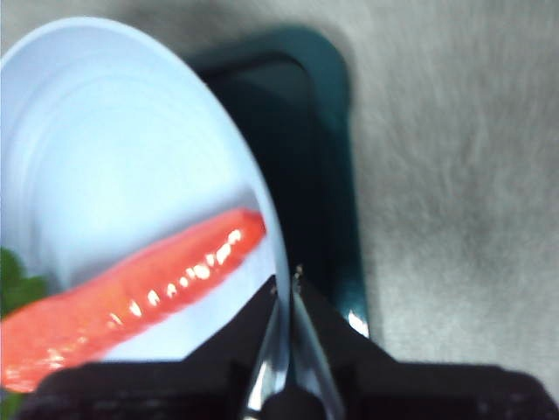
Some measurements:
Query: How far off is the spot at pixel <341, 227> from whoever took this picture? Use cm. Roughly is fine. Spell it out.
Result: Fifteen centimetres
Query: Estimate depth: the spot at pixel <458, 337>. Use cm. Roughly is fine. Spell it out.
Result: Fourteen centimetres
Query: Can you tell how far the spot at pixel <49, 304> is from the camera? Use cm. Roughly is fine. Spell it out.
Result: Sixteen centimetres
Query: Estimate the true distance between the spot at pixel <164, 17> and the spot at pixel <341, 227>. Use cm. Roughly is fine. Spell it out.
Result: Thirteen centimetres
